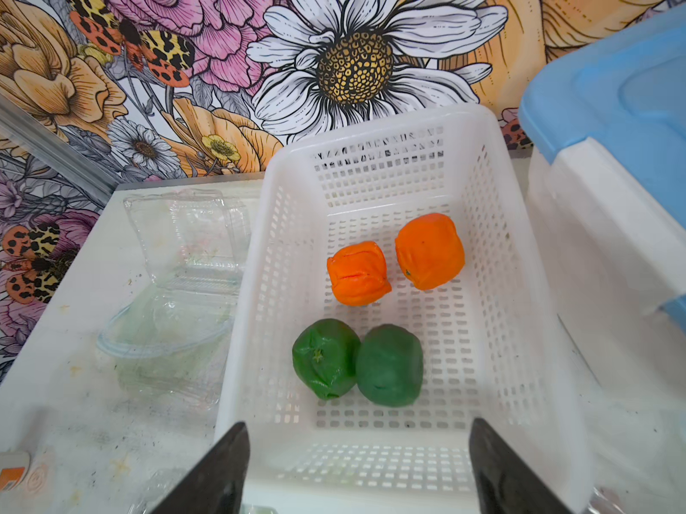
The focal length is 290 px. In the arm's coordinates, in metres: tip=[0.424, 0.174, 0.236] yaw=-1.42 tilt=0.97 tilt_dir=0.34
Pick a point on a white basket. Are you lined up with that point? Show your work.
White basket: at (346, 454)
Going straight down, the gripper lands at: (417, 430)
Error right in the picture ~ -0.064 m
Error up in the picture ~ -0.019 m
Picture right, in the arm's axes = (cos(yaw), sin(yaw)) = (cos(-1.42), sin(-1.42)) = (0.150, -0.989)
Picture up, in the arm's axes = (-sin(yaw), cos(yaw)) = (0.989, 0.150)
Move = error right * picture right + error up * picture up = -0.064 * (0.150, -0.989) + (-0.019) * (0.989, 0.150) = (-0.028, 0.060) m
Target = tip + move = (0.424, 0.174) + (-0.028, 0.060) = (0.396, 0.234) m
Length of the move = sqrt((-0.028)**2 + 0.060**2) = 0.066 m
Lined up (within 0.02 m)? 0.066 >= 0.02, so no
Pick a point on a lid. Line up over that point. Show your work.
Lid: at (666, 91)
Going straight down, the gripper lands at: (417, 430)
Error right in the picture ~ 0.178 m
Error up in the picture ~ 0.173 m
Picture right, in the arm's axes = (cos(yaw), sin(yaw)) = (cos(-1.42), sin(-1.42)) = (0.150, -0.989)
Picture up, in the arm's axes = (-sin(yaw), cos(yaw)) = (0.989, 0.150)
Move = error right * picture right + error up * picture up = 0.178 * (0.150, -0.989) + 0.173 * (0.989, 0.150) = (0.198, -0.150) m
Target = tip + move = (0.424, 0.174) + (0.198, -0.150) = (0.622, 0.024) m
Length of the move = sqrt(0.198**2 + (-0.150)**2) = 0.248 m
Lined up before moving (within 0.02 m)? 0.248 >= 0.02, so no
